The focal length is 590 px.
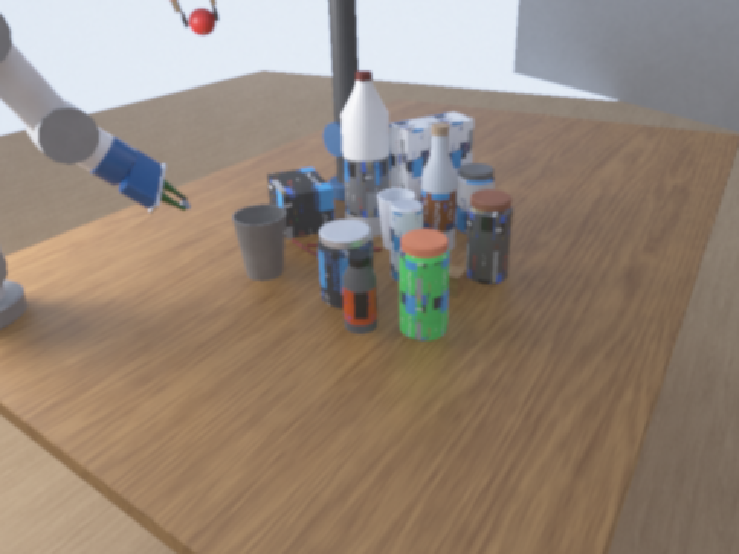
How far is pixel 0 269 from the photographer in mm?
864

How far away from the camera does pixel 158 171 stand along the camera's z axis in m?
1.031

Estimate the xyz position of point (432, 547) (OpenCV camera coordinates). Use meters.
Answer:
(0.057, 0.245, 0.579)

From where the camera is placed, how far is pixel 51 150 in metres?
0.874

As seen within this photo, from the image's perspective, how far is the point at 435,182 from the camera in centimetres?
101.8

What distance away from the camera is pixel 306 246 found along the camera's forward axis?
1.119 metres

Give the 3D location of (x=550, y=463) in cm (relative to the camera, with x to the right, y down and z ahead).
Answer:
(19.0, 19.3, 66.3)

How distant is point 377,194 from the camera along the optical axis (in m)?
1.072

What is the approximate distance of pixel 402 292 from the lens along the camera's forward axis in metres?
0.828

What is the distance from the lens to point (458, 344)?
84.5 cm

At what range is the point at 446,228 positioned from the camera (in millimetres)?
1063

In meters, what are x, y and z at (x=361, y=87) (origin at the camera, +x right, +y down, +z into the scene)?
(-0.015, -0.344, 1.033)

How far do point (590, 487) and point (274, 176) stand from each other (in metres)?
0.822
